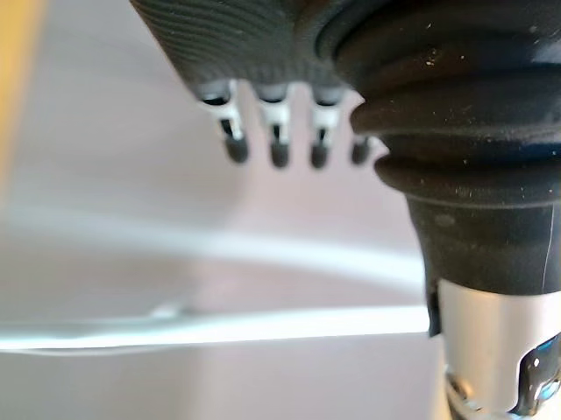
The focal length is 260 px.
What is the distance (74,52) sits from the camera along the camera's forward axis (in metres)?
0.518

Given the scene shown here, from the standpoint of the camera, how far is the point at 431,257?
10.2 cm

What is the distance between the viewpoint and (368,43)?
65 mm

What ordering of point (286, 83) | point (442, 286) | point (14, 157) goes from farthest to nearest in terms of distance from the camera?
point (14, 157)
point (442, 286)
point (286, 83)

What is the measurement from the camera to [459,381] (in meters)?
0.138

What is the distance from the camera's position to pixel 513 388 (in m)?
0.081

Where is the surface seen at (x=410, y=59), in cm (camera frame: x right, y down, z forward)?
(2.9, -3.7, 6.2)

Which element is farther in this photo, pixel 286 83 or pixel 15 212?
pixel 15 212

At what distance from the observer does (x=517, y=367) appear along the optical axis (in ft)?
0.265

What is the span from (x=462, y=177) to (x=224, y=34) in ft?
0.244

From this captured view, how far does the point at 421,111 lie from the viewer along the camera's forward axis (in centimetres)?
6.2

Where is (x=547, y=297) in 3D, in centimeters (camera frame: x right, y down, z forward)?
(7.6, 2.3, 7.8)

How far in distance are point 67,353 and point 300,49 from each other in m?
0.707

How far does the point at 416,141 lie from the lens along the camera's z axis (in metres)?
0.072

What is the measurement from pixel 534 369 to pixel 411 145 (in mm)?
85

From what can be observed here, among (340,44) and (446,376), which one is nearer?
(340,44)

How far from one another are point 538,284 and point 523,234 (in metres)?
0.016

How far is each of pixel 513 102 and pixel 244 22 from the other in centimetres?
6.5

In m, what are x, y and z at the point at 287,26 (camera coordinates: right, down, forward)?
(0.000, -0.048, 0.067)

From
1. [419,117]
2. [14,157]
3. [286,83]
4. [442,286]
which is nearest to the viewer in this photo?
[419,117]

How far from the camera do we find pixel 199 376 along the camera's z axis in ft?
2.009

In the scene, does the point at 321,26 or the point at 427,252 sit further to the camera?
the point at 427,252
